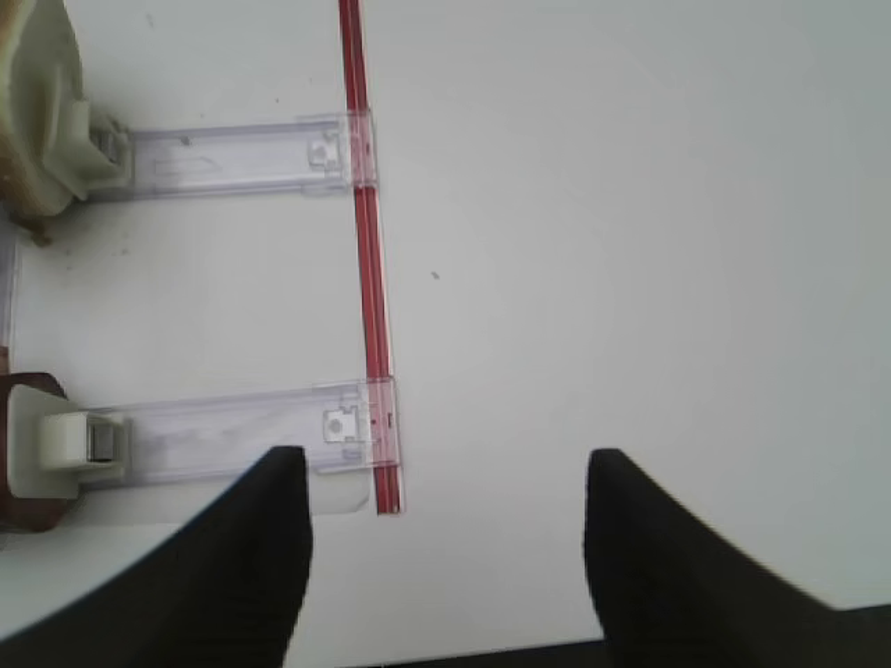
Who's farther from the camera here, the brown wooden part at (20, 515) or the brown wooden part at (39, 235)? the brown wooden part at (39, 235)
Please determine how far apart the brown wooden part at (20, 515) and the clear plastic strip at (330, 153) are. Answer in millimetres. 197 mm
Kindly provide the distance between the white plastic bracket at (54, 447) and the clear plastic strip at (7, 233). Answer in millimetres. 122 mm
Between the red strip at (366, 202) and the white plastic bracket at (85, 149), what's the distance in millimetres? 119 mm
